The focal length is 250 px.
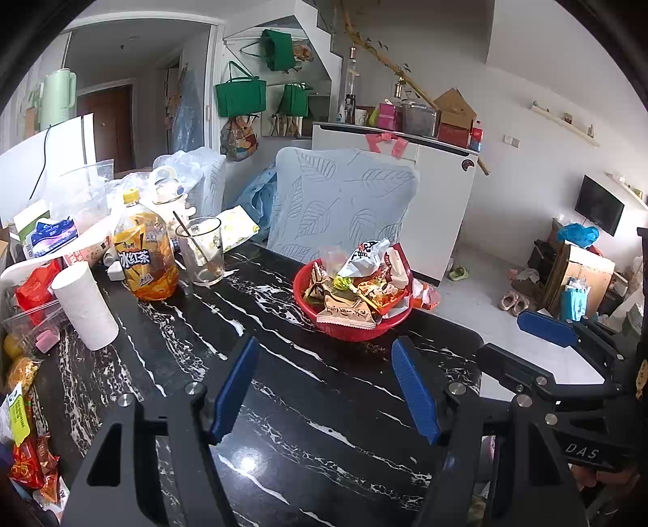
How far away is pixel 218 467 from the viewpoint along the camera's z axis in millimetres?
185

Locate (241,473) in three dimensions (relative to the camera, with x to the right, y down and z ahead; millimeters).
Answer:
(-84, 205, 186)

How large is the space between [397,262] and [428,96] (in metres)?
1.80

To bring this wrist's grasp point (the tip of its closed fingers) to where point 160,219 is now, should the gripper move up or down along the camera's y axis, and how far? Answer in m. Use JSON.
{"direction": "up", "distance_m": 0.127}

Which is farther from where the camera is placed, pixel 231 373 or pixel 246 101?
pixel 246 101

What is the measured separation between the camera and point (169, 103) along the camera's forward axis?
160.3 centimetres

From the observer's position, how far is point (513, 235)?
2.10m

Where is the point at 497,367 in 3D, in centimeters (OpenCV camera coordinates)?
(10.2, 5.4, 11.2)

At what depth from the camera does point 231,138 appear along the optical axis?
5.753ft

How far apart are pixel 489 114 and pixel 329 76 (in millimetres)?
1601

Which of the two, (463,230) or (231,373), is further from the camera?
(463,230)

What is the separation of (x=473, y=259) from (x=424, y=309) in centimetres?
113.9

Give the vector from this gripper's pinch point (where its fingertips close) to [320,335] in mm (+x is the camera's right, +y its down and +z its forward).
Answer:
(-4, 55, 229)

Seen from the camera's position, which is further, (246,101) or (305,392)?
(246,101)

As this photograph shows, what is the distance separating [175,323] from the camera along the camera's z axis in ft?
1.14

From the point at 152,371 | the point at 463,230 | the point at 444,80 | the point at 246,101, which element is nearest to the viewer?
the point at 152,371

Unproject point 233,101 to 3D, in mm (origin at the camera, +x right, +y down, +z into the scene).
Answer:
(-702, -1343, 1506)

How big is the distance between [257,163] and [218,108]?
66.6 cm

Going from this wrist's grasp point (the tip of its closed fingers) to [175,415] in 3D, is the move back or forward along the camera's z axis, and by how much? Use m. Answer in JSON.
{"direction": "back", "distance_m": 0.071}

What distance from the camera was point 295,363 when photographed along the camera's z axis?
31.6 cm

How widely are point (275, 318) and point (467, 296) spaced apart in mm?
1756

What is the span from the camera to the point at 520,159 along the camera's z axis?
170.8 cm

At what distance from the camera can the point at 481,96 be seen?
5.278 ft

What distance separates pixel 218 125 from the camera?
1640 millimetres

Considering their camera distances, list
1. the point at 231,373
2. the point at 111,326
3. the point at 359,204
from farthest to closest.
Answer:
the point at 359,204
the point at 111,326
the point at 231,373

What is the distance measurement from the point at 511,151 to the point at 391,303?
261.5cm

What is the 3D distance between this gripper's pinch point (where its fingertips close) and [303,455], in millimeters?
177
